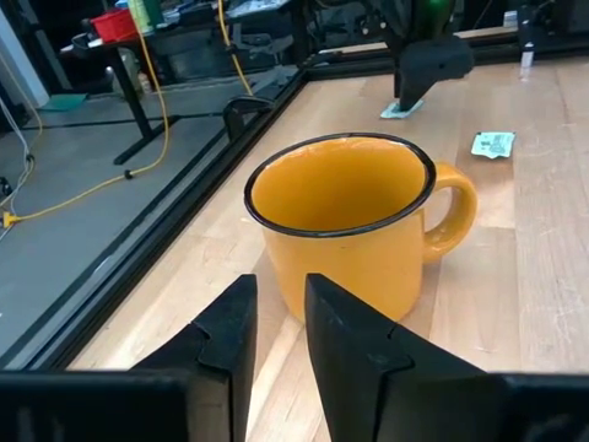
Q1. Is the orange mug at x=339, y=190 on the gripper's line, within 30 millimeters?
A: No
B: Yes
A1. A

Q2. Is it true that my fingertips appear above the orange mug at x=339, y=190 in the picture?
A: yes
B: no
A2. B

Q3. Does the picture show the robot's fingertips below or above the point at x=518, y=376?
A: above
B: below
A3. A

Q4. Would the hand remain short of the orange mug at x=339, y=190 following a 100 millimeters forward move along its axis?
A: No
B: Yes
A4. B

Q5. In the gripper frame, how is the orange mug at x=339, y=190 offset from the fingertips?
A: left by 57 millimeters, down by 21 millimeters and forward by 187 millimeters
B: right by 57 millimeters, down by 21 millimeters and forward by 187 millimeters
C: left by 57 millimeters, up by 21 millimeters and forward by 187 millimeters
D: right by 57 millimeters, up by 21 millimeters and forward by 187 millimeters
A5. B

